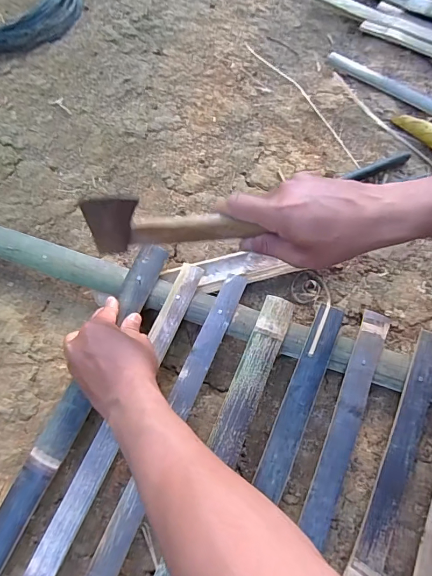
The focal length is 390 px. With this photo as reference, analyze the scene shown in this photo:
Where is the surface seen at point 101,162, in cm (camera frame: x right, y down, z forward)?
(-17.1, -18.5, 58.9)

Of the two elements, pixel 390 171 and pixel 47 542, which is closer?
pixel 47 542

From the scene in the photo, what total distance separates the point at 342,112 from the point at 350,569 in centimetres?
58.4

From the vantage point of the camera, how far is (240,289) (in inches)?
18.47

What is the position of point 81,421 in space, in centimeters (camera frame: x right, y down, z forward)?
(-14.5, 14.4, 41.3)

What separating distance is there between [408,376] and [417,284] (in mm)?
126

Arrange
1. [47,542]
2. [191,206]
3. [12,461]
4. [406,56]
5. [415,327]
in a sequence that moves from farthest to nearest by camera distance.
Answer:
[406,56] → [191,206] → [415,327] → [12,461] → [47,542]

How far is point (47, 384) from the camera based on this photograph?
458 mm

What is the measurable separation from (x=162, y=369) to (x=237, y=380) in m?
0.097

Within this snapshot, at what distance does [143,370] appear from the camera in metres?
0.363

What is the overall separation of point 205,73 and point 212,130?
122 mm

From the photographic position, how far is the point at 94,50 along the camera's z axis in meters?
0.686

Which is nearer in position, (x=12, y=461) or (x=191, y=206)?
(x=12, y=461)

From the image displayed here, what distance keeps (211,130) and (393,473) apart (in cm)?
50.8

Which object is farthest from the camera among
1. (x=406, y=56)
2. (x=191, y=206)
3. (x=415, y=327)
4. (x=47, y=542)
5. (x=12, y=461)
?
(x=406, y=56)

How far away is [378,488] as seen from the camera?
383 millimetres

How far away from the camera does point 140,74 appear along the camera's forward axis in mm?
654

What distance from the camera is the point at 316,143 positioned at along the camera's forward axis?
0.600m

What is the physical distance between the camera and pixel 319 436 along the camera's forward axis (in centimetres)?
42.8

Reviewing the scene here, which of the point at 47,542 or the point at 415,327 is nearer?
the point at 47,542

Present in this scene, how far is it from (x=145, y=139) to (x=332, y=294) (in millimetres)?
355

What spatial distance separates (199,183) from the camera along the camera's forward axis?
1.864 ft

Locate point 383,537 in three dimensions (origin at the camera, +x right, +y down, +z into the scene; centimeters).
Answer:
(15.7, 23.5, 36.7)
